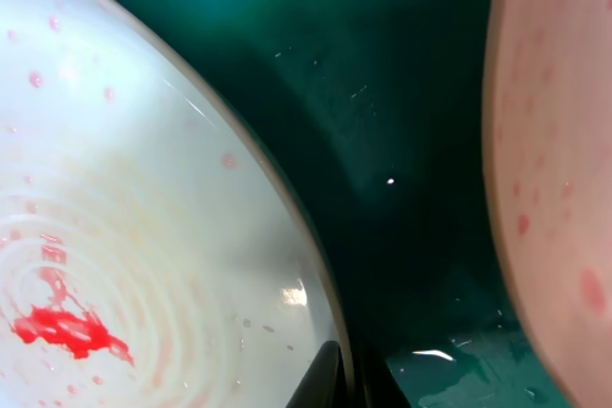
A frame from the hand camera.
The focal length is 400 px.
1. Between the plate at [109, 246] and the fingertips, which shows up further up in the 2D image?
The plate at [109, 246]
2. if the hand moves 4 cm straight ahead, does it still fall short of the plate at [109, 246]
No
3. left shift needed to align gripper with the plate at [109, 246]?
Yes
